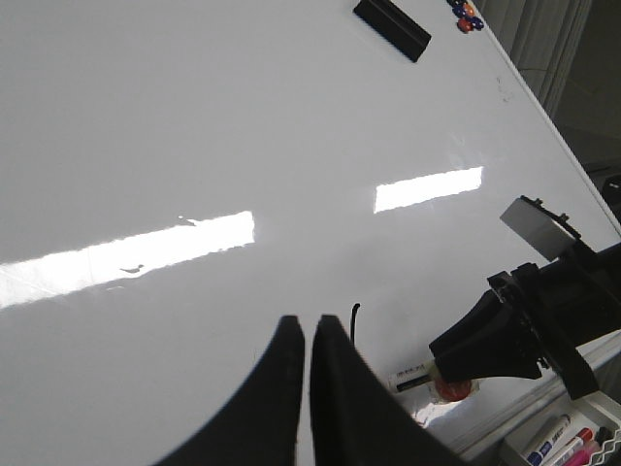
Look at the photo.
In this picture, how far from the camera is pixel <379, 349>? I'd say 43cm.
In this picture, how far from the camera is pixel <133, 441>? I'd say 30cm.
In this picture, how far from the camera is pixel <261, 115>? I'd say 50cm.
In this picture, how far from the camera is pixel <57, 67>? I'd say 41cm.
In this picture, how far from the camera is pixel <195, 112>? I'd say 46cm.
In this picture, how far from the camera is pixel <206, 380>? I'd say 34cm.
